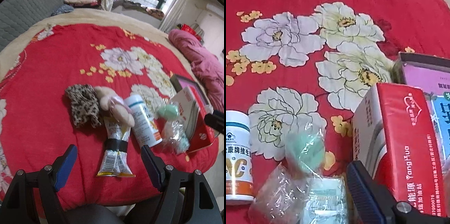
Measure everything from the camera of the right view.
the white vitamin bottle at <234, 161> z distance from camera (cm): 20.2
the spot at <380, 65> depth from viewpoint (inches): 14.6
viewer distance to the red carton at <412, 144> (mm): 197
